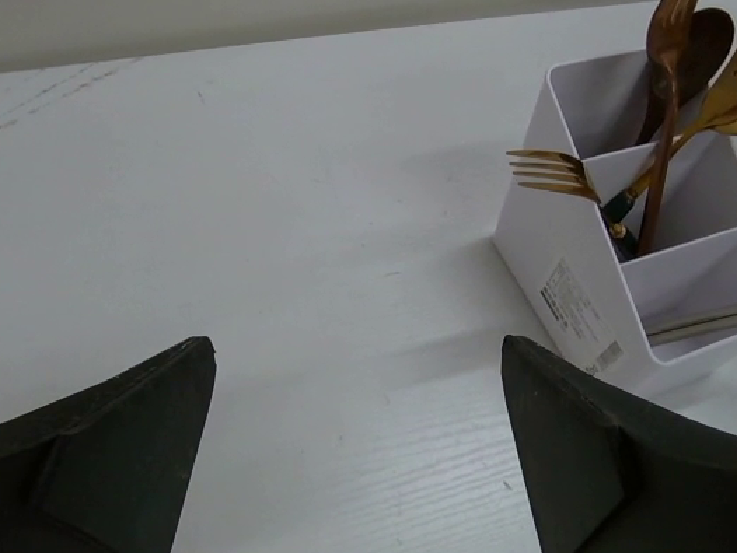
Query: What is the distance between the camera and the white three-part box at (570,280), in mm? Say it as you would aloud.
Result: three hundred one millimetres
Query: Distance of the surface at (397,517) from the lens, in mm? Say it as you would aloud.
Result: two hundred seventy-eight millimetres
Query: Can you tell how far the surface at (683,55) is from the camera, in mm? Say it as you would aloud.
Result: two hundred sixty-five millimetres
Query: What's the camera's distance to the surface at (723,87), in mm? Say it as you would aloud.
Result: two hundred seventy-two millimetres
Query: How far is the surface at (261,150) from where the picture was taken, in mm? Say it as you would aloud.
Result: four hundred twenty-one millimetres
